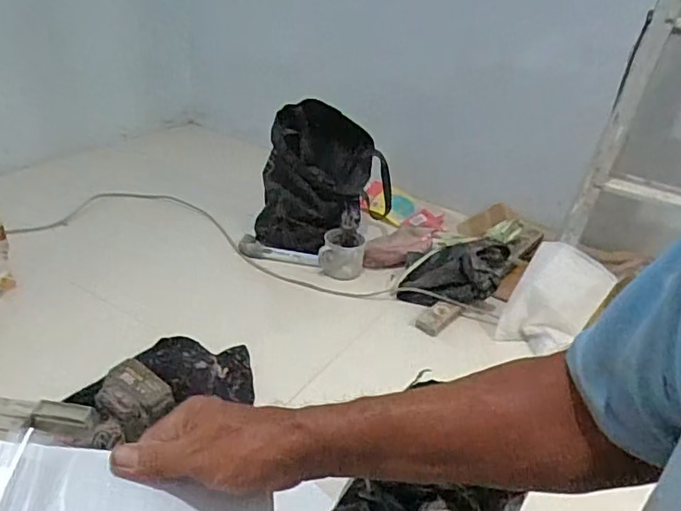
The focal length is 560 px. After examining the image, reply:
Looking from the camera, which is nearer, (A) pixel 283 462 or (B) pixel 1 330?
(A) pixel 283 462

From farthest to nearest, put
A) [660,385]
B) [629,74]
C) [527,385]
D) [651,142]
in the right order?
[651,142] → [629,74] → [527,385] → [660,385]

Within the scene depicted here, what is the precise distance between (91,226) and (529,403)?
118.9 centimetres

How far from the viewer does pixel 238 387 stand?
986 mm

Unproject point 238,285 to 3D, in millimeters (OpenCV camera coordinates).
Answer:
(-234, 69, 1294)

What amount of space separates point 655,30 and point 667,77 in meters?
0.104

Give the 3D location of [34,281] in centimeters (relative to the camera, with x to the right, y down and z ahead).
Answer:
(-63.8, 5.4, 117.3)

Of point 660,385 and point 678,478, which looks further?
point 660,385

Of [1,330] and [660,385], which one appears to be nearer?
[660,385]

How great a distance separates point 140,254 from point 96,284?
0.119 meters

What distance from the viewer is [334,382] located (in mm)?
1152

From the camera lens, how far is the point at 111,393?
2.787 feet

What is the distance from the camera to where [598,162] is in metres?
1.149

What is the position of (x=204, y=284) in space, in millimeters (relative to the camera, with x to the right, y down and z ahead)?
(-310, 65, 1285)

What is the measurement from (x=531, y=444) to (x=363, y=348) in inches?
32.34

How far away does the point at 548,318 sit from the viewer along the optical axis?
3.905ft

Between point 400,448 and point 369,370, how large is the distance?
0.781 meters

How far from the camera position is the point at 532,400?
0.394 m

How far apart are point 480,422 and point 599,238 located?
1.375 meters

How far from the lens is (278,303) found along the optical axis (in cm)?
128.9

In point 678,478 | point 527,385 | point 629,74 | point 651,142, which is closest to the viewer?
point 678,478

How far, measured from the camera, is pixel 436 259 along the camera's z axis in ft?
4.319

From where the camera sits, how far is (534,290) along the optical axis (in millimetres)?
1200
